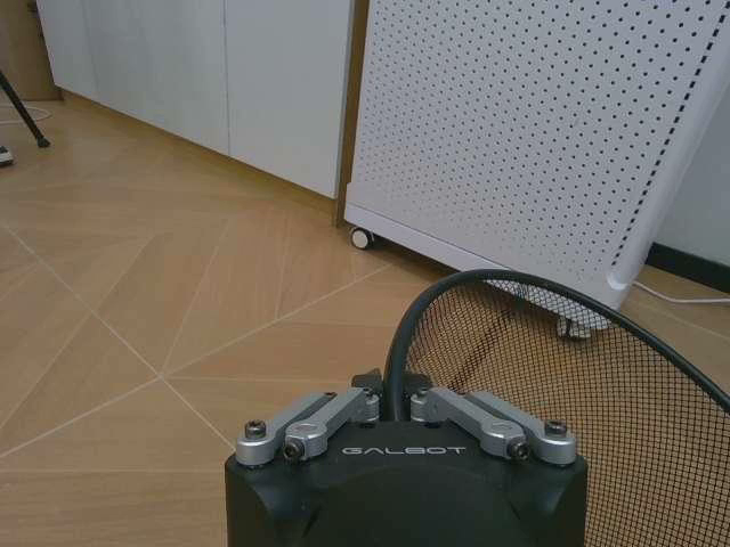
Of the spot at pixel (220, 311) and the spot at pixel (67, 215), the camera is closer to the spot at pixel (220, 311).
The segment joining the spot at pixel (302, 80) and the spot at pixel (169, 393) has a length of 0.716 m.
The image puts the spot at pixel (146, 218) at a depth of 1.015 m.
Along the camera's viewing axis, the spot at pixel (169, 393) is 0.570 m out.
